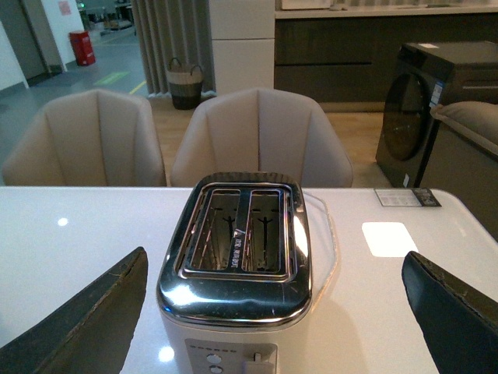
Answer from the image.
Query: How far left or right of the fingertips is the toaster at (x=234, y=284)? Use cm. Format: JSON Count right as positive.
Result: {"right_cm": -2.2}
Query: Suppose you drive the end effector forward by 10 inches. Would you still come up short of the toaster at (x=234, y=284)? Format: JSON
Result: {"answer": false}
